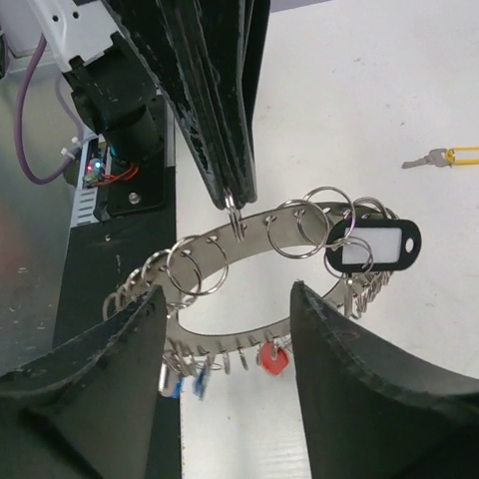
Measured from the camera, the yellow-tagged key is 18.0 inches away.
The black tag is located 2.8 inches from the end effector's fingertips.
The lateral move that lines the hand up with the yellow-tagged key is 9.8 inches to the right.
